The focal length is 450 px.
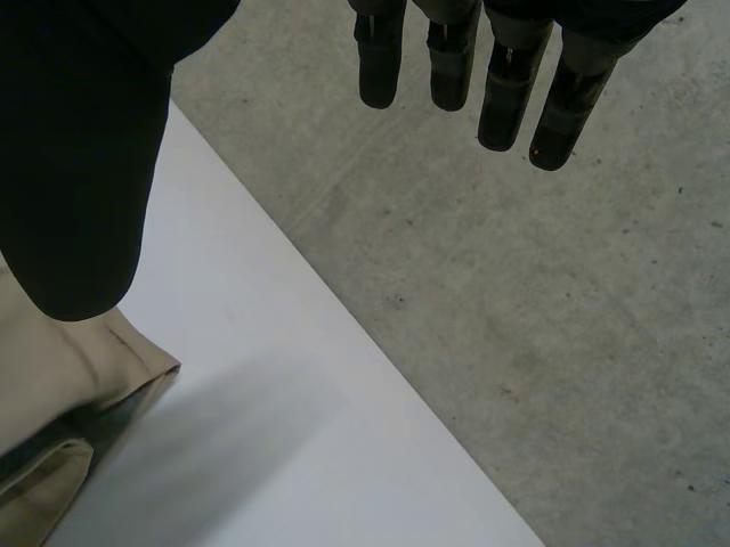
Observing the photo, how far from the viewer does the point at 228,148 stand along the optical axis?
776mm

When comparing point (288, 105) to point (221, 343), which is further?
point (288, 105)

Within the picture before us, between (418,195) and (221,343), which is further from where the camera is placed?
(418,195)

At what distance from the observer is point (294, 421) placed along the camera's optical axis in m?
0.450

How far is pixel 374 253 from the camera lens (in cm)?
70.0

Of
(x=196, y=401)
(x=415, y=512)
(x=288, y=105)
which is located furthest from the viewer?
(x=288, y=105)

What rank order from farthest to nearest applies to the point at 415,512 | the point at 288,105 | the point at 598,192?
the point at 288,105 → the point at 598,192 → the point at 415,512

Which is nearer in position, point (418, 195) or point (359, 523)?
point (359, 523)

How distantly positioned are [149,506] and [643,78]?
682 millimetres

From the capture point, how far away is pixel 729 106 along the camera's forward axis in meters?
0.523

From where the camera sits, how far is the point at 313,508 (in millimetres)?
381

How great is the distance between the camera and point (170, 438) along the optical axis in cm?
35.6

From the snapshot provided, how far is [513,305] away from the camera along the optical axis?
2.081 feet

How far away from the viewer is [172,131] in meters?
0.722

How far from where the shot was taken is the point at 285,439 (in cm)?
42.2

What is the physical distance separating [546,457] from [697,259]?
33.2 cm

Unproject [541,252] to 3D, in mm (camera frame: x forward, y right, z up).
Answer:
(614, 247, 24)

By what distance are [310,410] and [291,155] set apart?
1.404ft

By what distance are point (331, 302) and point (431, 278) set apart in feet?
0.515

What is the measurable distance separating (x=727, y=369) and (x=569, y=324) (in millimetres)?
186

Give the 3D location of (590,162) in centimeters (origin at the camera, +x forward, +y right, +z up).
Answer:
(58.0, 29.8, 14.0)

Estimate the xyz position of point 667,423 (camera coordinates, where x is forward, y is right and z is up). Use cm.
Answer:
(58.1, 40.1, -20.1)

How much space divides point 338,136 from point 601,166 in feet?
1.235
